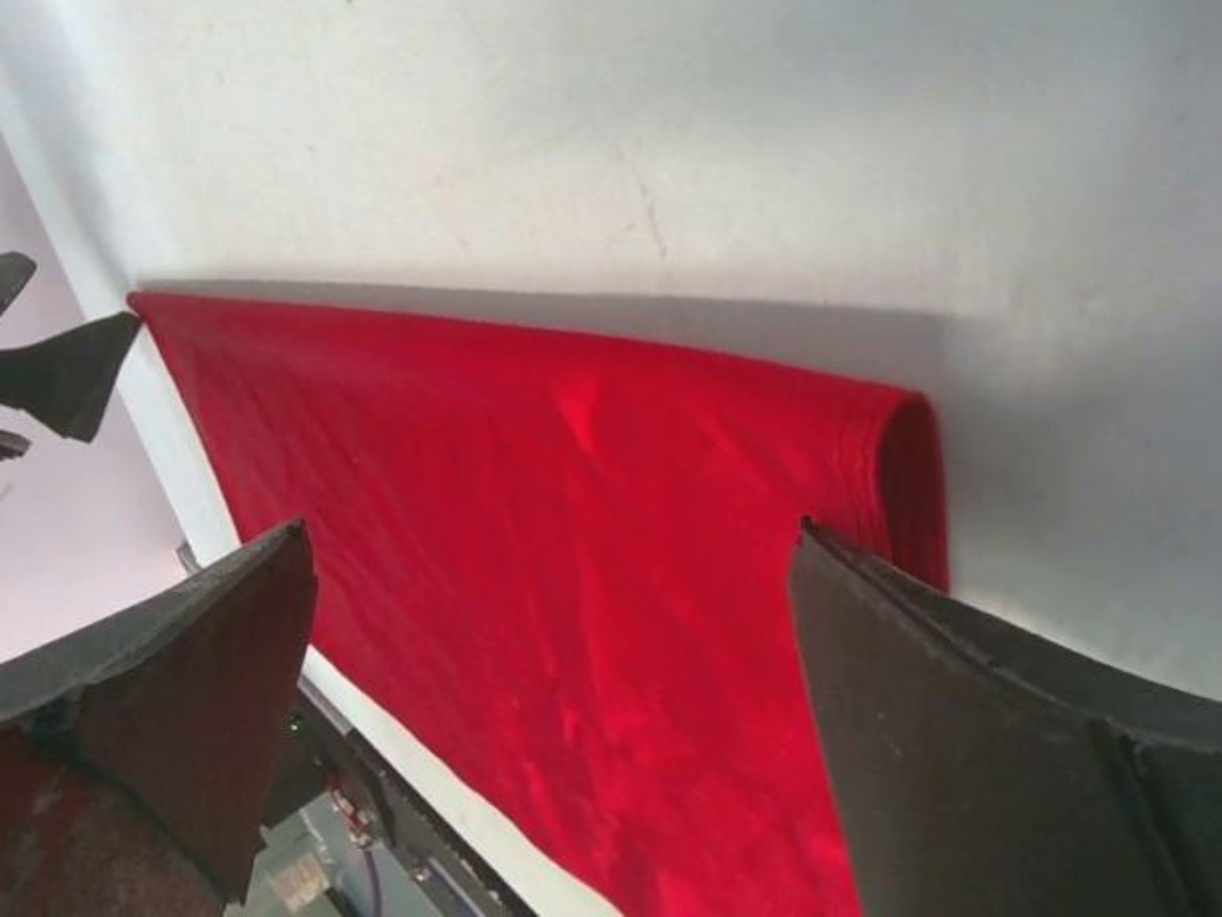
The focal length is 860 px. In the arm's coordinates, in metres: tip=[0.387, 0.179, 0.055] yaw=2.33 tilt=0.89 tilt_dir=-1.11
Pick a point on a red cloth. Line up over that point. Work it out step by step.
Red cloth: at (549, 483)
Going straight down, the gripper lands at: (683, 457)
Offset right in the picture ≈ -0.042 m
Offset up in the picture ≈ -0.036 m
Picture right, in the arm's axes = (cos(yaw), sin(yaw)) = (cos(2.33), sin(2.33)) = (-0.688, 0.725)
Picture up, in the arm's axes = (-sin(yaw), cos(yaw)) = (-0.725, -0.688)
Move = offset right × picture right + offset up × picture up = -0.042 × (-0.688, 0.725) + (-0.036) × (-0.725, -0.688) = (0.055, -0.006) m
New position = tip + move = (0.387, 0.179) + (0.055, -0.006) = (0.442, 0.173) m
Length of the move = √(0.055² + (-0.006)²) = 0.055 m
Lined up before the move (within 0.02 m)? 0.055 ≥ 0.02, so no
